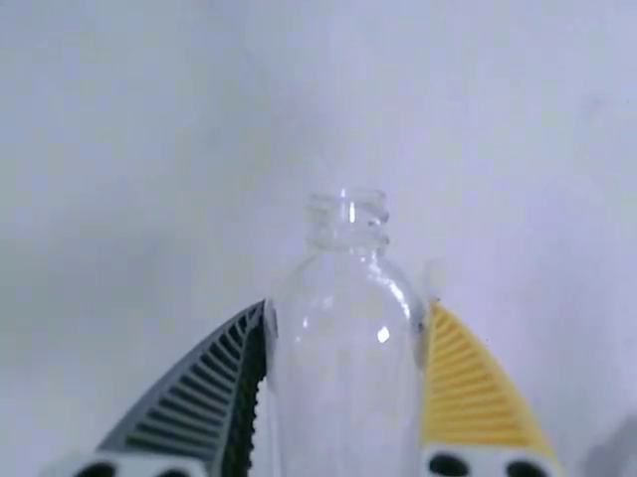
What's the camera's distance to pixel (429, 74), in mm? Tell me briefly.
275 mm from the camera.
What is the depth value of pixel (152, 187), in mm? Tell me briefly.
266 mm or so.
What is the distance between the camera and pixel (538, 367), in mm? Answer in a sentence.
It's roughly 237 mm from the lens.
